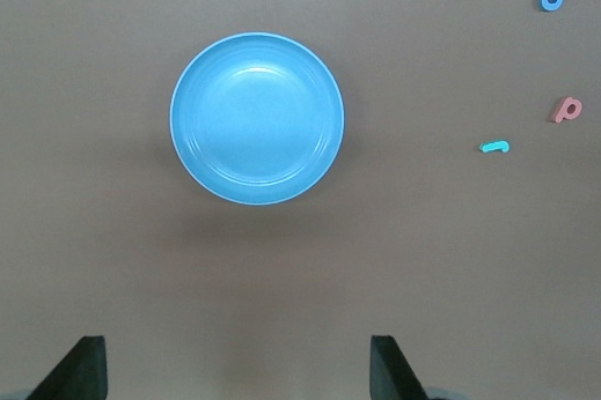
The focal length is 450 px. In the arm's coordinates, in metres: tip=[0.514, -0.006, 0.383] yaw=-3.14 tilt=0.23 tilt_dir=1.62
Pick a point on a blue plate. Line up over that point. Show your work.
Blue plate: pixel (257, 106)
Going straight down, the gripper lands at: (254, 128)
Gap right in the image ≈ 0.004 m
Gap up in the image ≈ 0.025 m
Image right, in the arm's axes = (cos(yaw), sin(yaw)) = (cos(-3.14), sin(-3.14)) = (-1.000, -0.002)
Image up, in the arm's axes = (-sin(yaw), cos(yaw)) = (0.002, -1.000)
Move = gap right × image right + gap up × image up = 0.004 × (-1.000, -0.002) + 0.025 × (0.002, -1.000) = (-0.004, -0.025) m
Target = tip + move = (0.514, -0.006) + (-0.004, -0.025) = (0.510, -0.031) m
Length of the move = √((-0.004)² + (-0.025)²) = 0.025 m
Lined up to begin with (within 0.02 m)? 0.025 ≥ 0.02, so no
